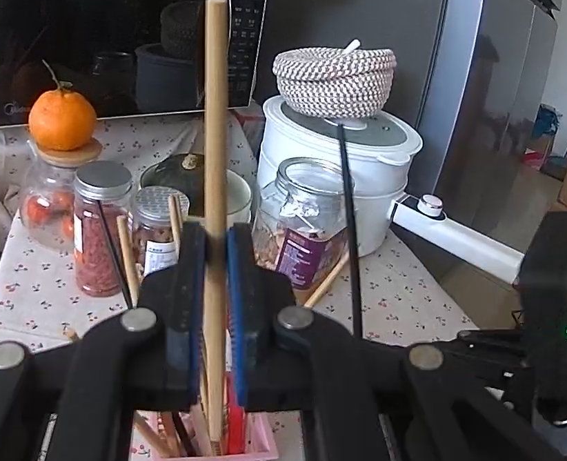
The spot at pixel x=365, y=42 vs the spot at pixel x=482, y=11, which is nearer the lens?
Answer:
The spot at pixel x=482, y=11, it seems.
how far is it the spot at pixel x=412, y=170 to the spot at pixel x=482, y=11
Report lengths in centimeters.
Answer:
Around 30.1 cm, point to point.
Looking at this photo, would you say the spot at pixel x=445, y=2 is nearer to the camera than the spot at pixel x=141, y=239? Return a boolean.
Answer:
false
